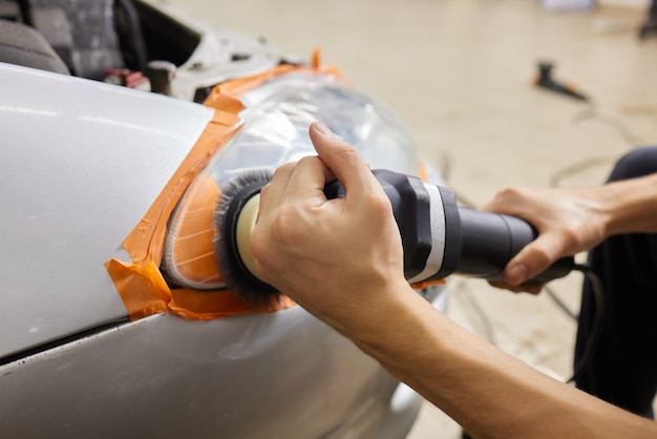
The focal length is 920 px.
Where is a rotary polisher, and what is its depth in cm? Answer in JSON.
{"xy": [416, 221], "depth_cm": 92.4}
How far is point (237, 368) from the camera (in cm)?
95.1
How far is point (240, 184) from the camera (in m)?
0.98
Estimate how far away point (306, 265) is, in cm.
83.8
